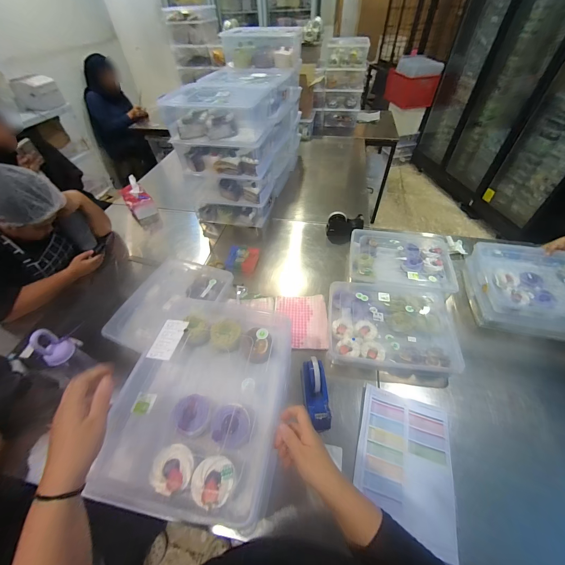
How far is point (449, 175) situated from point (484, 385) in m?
2.201

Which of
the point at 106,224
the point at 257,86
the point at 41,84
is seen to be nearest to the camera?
the point at 257,86

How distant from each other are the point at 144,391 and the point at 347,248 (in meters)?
0.852

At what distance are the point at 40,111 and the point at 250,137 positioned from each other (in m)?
1.579

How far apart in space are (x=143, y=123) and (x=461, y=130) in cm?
262.3

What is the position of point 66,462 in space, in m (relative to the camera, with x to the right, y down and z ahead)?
(-0.247, 0.206, 0.296)

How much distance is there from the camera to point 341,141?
2010mm

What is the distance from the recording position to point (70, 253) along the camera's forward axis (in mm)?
1043

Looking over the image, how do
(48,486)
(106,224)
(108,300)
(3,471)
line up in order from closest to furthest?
1. (48,486)
2. (3,471)
3. (108,300)
4. (106,224)

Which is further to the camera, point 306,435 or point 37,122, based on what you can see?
point 37,122

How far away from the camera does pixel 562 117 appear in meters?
1.543

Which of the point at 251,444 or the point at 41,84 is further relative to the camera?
the point at 41,84

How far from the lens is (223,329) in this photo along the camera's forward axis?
57.3cm

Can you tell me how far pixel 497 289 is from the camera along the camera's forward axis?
76.1 cm

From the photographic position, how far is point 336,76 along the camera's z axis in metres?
1.731

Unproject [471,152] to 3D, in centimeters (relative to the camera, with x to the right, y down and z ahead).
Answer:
(160.7, -110.2, 219.3)

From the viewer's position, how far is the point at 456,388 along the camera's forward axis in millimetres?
701

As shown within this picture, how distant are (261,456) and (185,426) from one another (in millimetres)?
142

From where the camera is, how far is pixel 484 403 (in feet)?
2.215

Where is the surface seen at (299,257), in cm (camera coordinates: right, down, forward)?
(7.1, -10.3, 108.1)

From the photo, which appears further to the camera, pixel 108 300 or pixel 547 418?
pixel 108 300

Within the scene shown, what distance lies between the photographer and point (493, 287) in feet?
2.511

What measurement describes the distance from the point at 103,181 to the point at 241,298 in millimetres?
1824
